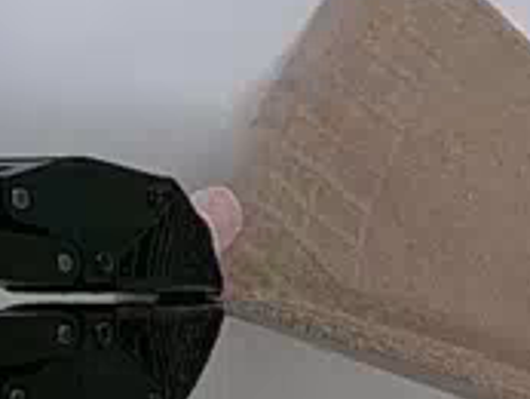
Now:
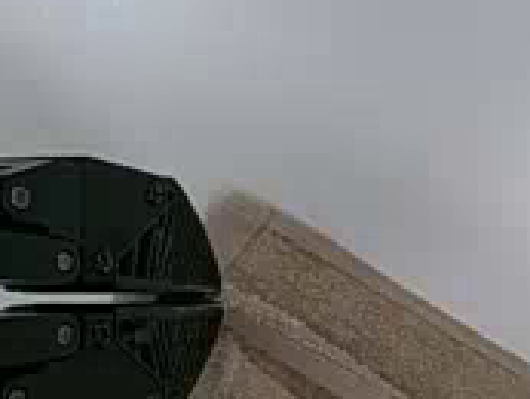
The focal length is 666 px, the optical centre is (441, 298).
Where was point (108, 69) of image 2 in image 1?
out of view
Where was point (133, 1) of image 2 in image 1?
out of view
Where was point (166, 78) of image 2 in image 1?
out of view
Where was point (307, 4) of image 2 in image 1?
out of view
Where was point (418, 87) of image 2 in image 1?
out of view
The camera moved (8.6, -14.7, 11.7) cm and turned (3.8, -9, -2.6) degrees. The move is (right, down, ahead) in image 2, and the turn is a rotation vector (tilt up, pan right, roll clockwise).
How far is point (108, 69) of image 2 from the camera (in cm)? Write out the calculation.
Match in image 1: out of view, so can't triangulate
Depth by eye ≈ 25.0 cm
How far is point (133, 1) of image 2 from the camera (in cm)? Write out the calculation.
Match in image 1: out of view, so can't triangulate
Depth by eye ≈ 25.8 cm
